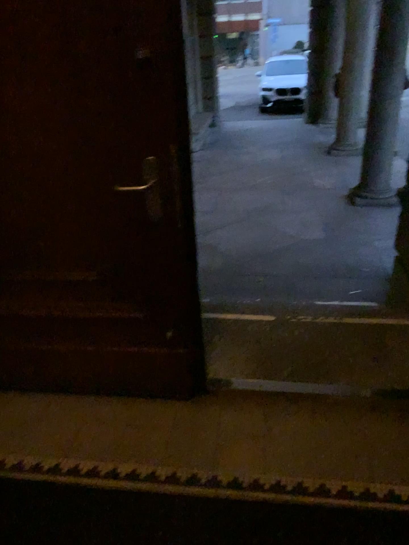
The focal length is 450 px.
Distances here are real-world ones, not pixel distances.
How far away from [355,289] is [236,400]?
2.69 m

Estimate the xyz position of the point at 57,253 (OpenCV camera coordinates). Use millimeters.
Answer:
(-601, -54, 1856)

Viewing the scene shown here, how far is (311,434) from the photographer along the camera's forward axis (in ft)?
6.18

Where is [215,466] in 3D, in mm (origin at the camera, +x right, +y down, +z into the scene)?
(45, 783, 1767)

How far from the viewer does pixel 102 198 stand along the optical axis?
5.59ft

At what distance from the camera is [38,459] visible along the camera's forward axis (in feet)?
6.01

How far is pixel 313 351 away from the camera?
232cm

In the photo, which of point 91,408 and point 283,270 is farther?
point 283,270

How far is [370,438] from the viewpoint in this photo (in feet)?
6.05

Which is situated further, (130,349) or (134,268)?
(130,349)

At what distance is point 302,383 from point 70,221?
127cm

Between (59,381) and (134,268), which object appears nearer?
(134,268)

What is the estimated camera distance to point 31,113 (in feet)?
5.26

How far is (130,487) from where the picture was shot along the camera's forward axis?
5.61 ft

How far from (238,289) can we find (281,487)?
2912 mm

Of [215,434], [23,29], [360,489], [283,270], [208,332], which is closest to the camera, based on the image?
[23,29]

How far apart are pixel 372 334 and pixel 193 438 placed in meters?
1.15

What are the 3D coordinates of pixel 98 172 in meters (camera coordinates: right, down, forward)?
(-0.39, -0.35, 1.66)

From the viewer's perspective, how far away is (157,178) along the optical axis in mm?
1633

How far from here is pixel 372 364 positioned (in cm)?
220

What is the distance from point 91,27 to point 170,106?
1.12 feet

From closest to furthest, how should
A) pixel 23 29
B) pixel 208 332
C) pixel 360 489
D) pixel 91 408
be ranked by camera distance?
pixel 23 29
pixel 360 489
pixel 91 408
pixel 208 332

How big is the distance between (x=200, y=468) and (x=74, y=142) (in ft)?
4.33
